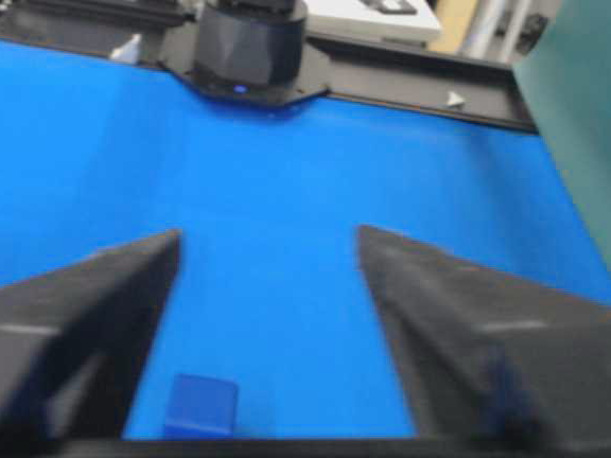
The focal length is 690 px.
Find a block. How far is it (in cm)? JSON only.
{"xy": [199, 408], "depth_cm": 38.0}
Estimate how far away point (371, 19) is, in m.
1.12
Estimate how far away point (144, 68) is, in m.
0.78
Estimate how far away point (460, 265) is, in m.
0.12
